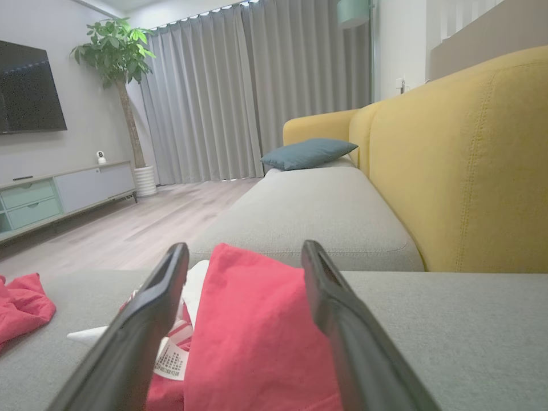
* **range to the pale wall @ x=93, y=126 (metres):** 3.022
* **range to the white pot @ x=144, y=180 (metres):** 3.379
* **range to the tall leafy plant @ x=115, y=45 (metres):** 2.911
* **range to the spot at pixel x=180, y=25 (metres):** 3.635
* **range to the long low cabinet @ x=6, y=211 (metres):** 1.749
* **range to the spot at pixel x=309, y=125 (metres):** 2.833
